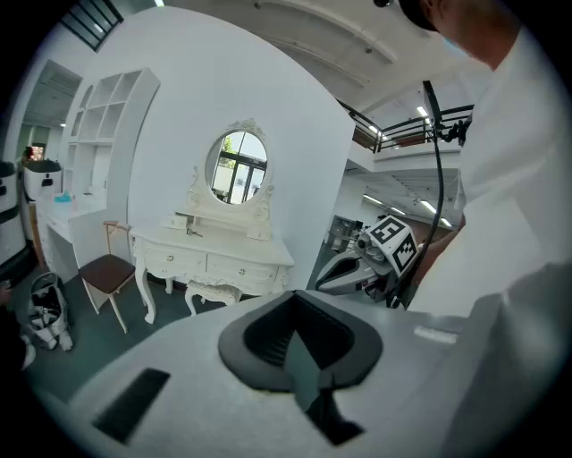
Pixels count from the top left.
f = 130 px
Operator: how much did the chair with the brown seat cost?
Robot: Can't tell from the photo.
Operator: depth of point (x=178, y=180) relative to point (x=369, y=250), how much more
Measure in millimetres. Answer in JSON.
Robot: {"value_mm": 652}
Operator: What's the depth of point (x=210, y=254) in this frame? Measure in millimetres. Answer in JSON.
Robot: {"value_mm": 690}
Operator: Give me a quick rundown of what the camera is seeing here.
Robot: It's a fisheye view of an indoor space with white walls, a dark floor and a railing up on an upper level. An ornate white dressing table with an oval mirror stands against the wall, with a chair and a tall white shelving unit to its left. A person in white is on the right beside a device carrying black-and-white marker patterns, and dark gripper parts are in the foreground.
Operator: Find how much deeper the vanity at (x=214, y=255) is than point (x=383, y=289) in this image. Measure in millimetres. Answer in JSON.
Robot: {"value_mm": 492}
